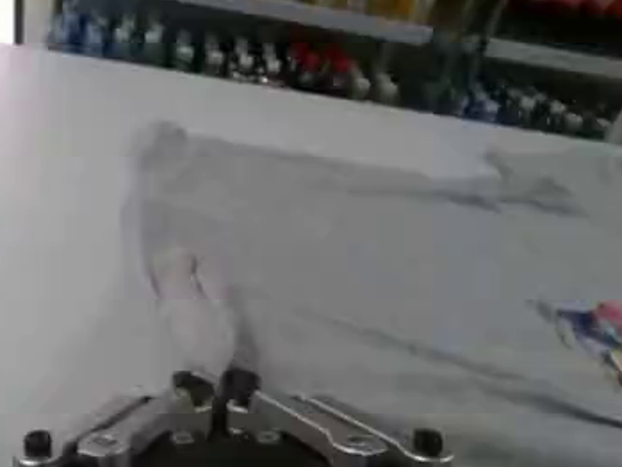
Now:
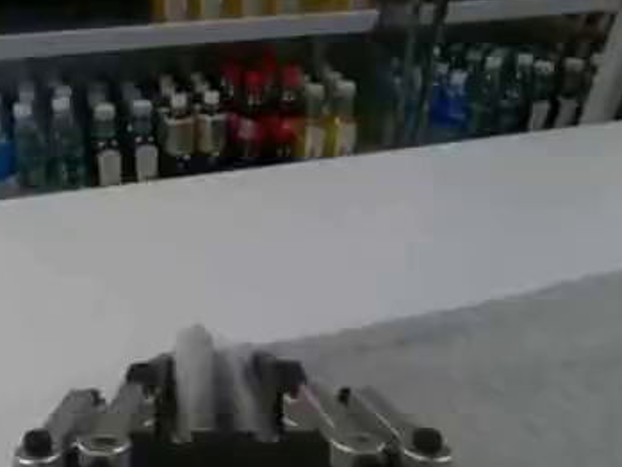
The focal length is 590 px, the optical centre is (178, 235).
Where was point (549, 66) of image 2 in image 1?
[579, 120]
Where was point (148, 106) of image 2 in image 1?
[221, 57]
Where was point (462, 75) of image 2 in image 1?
[495, 106]
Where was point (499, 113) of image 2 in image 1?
hidden
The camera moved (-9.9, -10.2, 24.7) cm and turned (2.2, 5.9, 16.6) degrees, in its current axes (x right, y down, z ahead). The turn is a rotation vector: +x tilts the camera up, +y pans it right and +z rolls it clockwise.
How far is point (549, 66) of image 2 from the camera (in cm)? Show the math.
Same point in image 1: (579, 120)
Lens distortion: small
With the camera's turn undone = (579, 120) rotated by (-2.2, -5.9, -16.6) degrees = (451, 55)
Disparity in x = 451 - 549 = -98 px
Pixels from centre = 451 - 178 = 273 px
Depth = (focal length · move right - pixels from centre · move ahead) / disparity = (590 · (-9.9) - 273 · 24.7) / (-98) = (-5841 - 6743.1) / (-98) = -12584.1 / (-98) = 128.4 cm
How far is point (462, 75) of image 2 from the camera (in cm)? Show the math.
Same point in image 1: (495, 106)
Lens distortion: small
With the camera's turn undone = (495, 106) rotated by (-2.2, -5.9, -16.6) degrees = (375, 62)
Disparity in x = 375 - 462 = -87 px
Pixels from centre = 375 - 178 = 197 px
Depth = (focal length · move right - pixels from centre · move ahead) / disparity = (590 · (-9.9) - 197 · 24.7) / (-87) = (-5841 - 4865.9) / (-87) = -10706.9 / (-87) = 123.1 cm
